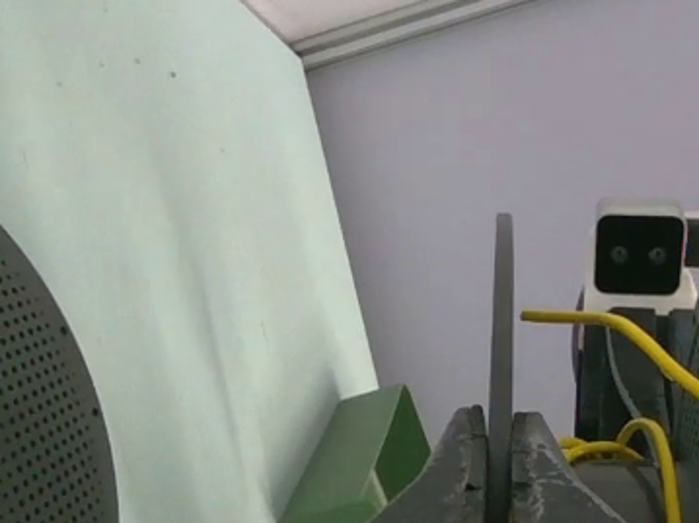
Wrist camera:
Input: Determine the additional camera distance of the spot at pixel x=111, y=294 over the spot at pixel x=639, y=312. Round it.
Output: roughly 4 inches
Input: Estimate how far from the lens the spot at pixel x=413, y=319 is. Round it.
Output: roughly 36 inches
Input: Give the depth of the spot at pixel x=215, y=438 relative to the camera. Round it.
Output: roughly 20 inches
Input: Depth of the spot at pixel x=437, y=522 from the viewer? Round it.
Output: roughly 3 inches
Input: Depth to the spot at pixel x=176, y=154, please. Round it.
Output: roughly 23 inches
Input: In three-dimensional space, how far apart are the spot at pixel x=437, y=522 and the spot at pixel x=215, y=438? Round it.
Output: roughly 17 inches
